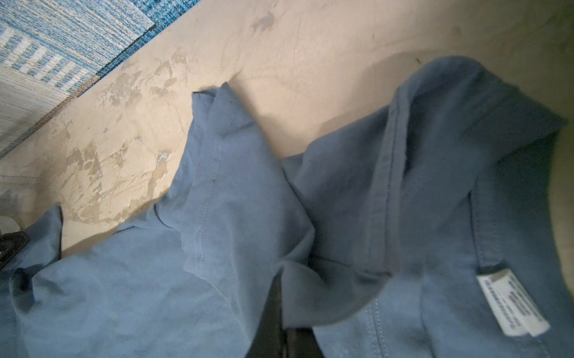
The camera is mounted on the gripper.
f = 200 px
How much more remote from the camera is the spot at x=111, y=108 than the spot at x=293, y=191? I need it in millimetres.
114 mm

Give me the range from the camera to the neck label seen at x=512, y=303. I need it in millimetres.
98 mm

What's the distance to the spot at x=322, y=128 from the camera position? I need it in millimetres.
152 mm

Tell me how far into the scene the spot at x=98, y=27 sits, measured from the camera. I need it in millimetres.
250 mm

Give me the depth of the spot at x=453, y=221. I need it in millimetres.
115 mm

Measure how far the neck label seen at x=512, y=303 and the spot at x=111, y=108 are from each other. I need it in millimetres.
400 mm

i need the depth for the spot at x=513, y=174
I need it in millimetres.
105 mm

